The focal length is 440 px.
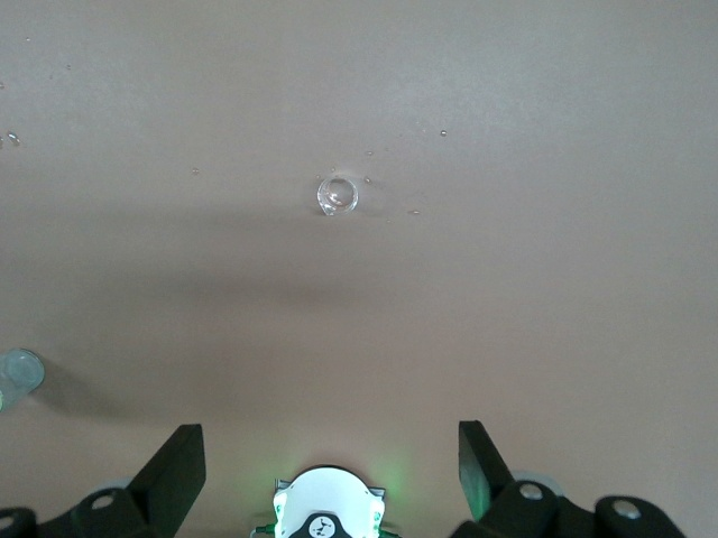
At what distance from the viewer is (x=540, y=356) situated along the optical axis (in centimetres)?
66.4

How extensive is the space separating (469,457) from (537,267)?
537 mm

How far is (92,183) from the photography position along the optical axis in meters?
0.611

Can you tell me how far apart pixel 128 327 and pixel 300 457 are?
349 millimetres

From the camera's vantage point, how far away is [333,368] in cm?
68.0

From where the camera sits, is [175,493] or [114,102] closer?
[175,493]

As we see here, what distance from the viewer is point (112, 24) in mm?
553

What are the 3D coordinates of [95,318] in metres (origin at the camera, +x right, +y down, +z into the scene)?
(-0.413, 0.075, 0.670)

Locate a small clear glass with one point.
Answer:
(339,194)

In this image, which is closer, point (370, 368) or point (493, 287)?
point (493, 287)

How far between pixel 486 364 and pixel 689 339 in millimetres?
304

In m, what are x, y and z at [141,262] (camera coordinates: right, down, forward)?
(-0.326, -0.012, 0.641)

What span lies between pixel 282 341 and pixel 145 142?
343mm

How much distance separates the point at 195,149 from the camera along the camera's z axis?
1.946 ft

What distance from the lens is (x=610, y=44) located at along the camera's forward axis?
541mm

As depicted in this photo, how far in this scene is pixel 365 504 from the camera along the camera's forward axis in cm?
71.6

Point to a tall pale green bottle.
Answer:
(17, 371)

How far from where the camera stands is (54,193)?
0.616 meters

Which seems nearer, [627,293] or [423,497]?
[627,293]
